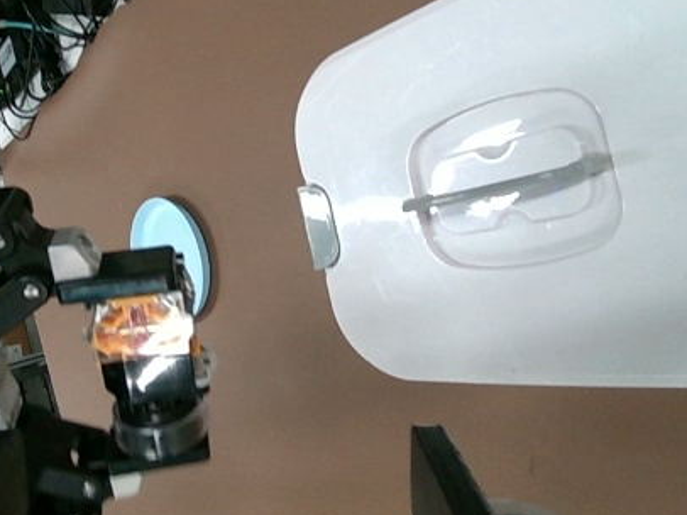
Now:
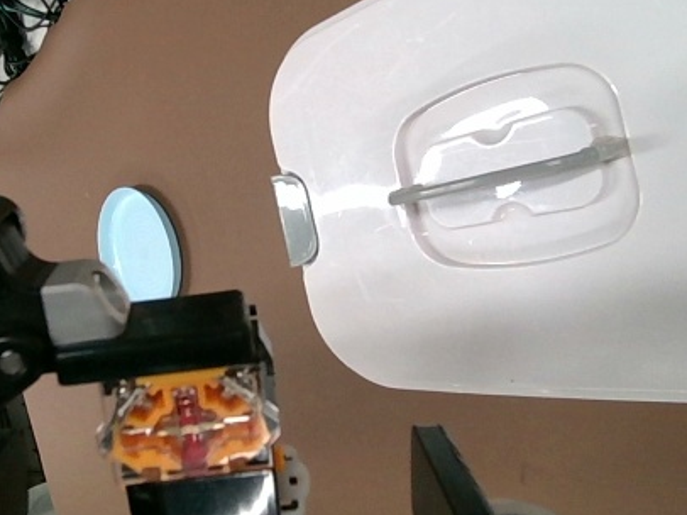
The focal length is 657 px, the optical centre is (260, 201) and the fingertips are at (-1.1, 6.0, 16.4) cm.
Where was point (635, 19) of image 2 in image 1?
[616, 50]
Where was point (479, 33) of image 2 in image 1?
[482, 60]
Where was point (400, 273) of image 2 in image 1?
[413, 274]
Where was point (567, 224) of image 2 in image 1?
[560, 230]
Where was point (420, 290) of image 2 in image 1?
[431, 289]
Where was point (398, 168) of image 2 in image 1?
[411, 180]
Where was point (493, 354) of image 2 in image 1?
[497, 348]
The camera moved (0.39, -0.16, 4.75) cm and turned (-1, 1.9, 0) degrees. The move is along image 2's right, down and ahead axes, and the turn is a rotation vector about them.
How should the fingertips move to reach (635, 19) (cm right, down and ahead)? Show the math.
In image 1: (616, 50)
Lens distortion: small
Without the rotation = (616, 50) rotated by (1, -1.9, 0) degrees = (590, 41)
Parallax in x = 590 - 635 = -45 px
Pixels from centre = 590 - 260 = 330 px
Depth = (focal length * move right - pixels from centre * move ahead) / parallax = (657 * 0.39 - 330 * 4.75) / (-45) = (256.23 - 1567.5) / (-45) = -1311.27 / (-45) = 29.1 cm
Right of the camera: about 16.8 cm
Down from the camera: about -8.1 cm
From the fingertips = (right, down, depth) - fingertips = (16.8, -8.1, 29.1) - (-1.1, 6.0, 16.4) = (17.9, -14.1, 12.7) cm
Between the fingers? no
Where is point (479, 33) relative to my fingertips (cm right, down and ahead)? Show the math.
In image 1: (482, 60)
Lens distortion: small
Without the rotation = (482, 60) rotated by (1, -1.9, 0) degrees = (459, 50)
Parallax in x = 459 - 479 = -20 px
Pixels from centre = 459 - 260 = 199 px
Depth = (focal length * move right - pixels from centre * move ahead) / parallax = (657 * 0.39 - 199 * 4.75) / (-20) = (256.23 - 945.25) / (-20) = -689.02 / (-20) = 34.5 cm
Right of the camera = (x - centre x) * depth / focal length = (479 - 260) * 34.5 / 657 = 11.5 cm
Down from the camera = (y - centre y) * depth / focal length = (33 - 201) * 34.5 / 657 = -8.8 cm
From the fingertips = (right, down, depth) - fingertips = (11.5, -8.8, 34.5) - (-1.1, 6.0, 16.4) = (12.6, -14.8, 18.1) cm
Between the fingers? no
